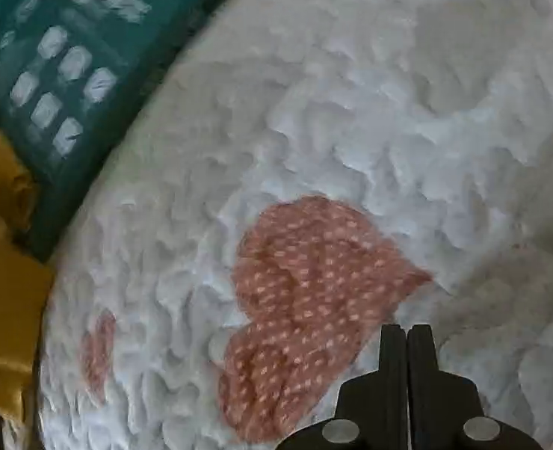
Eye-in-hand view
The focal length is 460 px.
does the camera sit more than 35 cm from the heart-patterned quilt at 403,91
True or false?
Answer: False
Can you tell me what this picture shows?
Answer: A dark gripper is at the bottom edge over pale quilted fabric with a reddish dotted design, with something green with white marks and something yellow at the left.
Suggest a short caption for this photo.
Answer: Gripper over a quilted fabric
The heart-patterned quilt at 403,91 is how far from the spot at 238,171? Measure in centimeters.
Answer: 8.1 cm
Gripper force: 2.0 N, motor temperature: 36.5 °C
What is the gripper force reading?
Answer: 2.0 N
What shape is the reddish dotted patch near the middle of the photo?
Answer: A heart
